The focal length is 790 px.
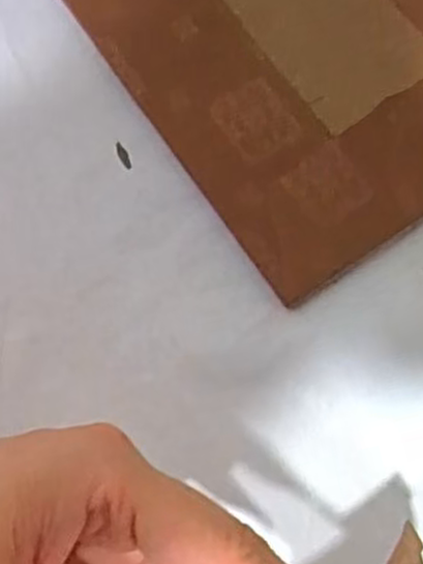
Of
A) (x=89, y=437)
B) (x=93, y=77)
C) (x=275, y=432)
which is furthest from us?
(x=93, y=77)

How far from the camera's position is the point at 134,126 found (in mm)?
331

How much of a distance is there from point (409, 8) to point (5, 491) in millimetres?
265

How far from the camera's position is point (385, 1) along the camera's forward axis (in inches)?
13.72

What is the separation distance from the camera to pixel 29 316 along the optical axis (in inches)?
12.20

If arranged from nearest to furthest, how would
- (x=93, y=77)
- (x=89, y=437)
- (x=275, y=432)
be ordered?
(x=89, y=437)
(x=275, y=432)
(x=93, y=77)

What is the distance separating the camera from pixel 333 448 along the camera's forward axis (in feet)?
0.991

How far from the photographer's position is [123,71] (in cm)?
33.6

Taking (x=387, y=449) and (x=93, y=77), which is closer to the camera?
(x=387, y=449)

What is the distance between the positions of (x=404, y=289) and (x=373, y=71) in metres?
0.096

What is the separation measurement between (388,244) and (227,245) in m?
0.065

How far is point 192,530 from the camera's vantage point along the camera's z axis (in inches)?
8.27

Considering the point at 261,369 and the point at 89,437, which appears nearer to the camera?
the point at 89,437

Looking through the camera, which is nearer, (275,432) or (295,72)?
(275,432)

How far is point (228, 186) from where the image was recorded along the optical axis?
321 millimetres

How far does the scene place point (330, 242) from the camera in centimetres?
32.0

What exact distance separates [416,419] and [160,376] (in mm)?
97

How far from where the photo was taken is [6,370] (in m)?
0.303

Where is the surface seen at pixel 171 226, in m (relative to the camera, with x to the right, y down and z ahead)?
(-0.017, -0.023, 0.322)

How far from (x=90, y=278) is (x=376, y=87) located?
0.482 ft

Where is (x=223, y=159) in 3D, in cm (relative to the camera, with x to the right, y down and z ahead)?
(0.5, -5.0, 32.3)

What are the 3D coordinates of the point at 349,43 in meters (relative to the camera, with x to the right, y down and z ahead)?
(0.060, -0.104, 0.340)

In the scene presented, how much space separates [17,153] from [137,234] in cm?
6.3
